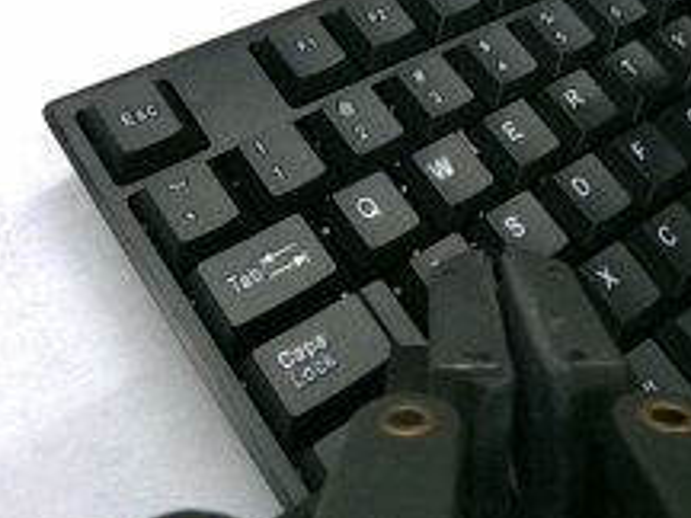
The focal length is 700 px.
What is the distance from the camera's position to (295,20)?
154 millimetres

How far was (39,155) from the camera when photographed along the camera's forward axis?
0.161 meters

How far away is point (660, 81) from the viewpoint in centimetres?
15.6

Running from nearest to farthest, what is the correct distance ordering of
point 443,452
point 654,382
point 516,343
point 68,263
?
point 443,452, point 516,343, point 654,382, point 68,263

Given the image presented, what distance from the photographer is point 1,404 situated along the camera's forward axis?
0.135m

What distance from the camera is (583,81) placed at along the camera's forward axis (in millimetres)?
154

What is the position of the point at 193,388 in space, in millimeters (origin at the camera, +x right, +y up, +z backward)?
(-29, -25, -139)

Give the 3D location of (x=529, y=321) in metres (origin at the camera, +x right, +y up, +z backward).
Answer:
(0.022, -0.008, -0.082)

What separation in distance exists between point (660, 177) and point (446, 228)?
0.165 feet

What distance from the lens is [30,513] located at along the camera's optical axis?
0.127 metres

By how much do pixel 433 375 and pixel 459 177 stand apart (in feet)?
0.236

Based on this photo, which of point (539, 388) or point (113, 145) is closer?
point (539, 388)

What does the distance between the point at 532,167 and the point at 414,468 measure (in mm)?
96

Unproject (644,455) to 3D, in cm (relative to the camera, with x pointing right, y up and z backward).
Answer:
(2.7, -1.8, -6.0)

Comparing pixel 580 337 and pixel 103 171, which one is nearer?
pixel 580 337

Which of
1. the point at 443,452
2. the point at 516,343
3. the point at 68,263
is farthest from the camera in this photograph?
the point at 68,263

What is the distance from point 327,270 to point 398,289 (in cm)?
1.5

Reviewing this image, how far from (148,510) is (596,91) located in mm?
127

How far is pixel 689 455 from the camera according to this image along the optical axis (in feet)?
0.195

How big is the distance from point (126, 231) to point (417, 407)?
0.271 feet

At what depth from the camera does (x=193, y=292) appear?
0.130 m

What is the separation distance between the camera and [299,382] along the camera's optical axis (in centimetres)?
12.0
